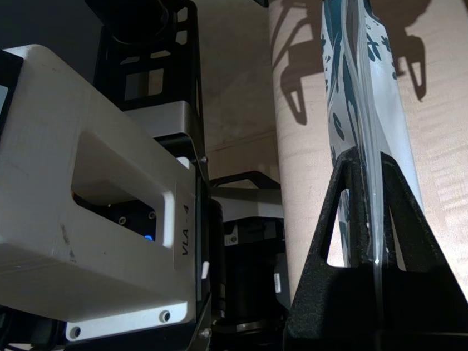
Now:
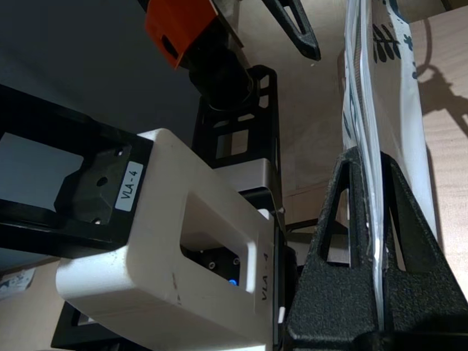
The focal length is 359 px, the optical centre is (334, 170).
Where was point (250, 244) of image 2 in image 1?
[167, 195]
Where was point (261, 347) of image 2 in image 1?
[183, 305]
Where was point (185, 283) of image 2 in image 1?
[80, 237]
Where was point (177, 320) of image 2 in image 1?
[73, 280]
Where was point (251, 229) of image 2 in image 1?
[169, 179]
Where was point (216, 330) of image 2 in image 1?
[127, 289]
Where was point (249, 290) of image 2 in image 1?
[167, 244]
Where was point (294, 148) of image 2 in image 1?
[220, 99]
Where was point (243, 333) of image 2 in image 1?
[160, 291]
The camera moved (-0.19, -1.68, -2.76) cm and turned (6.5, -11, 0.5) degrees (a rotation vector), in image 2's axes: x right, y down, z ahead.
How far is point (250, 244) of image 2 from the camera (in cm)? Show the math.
In image 1: (167, 195)
Lens distortion: small
Corrected for the turn = (167, 195) rotated by (-6.5, 11, -0.5) degrees = (244, 235)
Shift in y = 235 - 244 = -9 px, too small to triangulate
Estimated depth ≈ 44.2 cm
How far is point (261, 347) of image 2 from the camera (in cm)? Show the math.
In image 1: (183, 305)
Lens distortion: small
Corrected for the turn = (183, 305) rotated by (-6.5, 11, -0.5) degrees = (255, 345)
Shift in x = 255 - 261 = -6 px, too small to triangulate
Estimated depth ≈ 40.8 cm
